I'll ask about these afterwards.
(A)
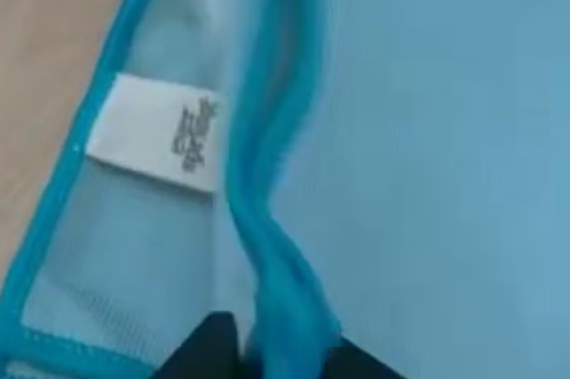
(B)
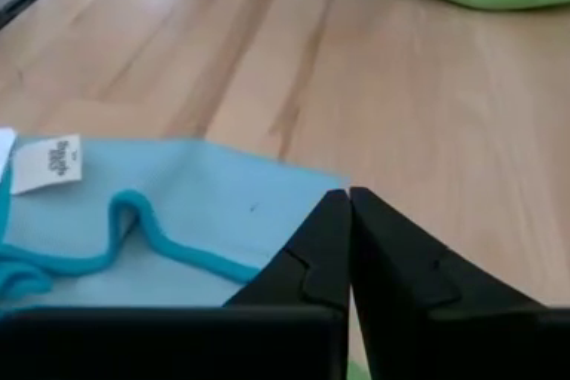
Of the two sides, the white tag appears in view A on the left.
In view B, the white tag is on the left.
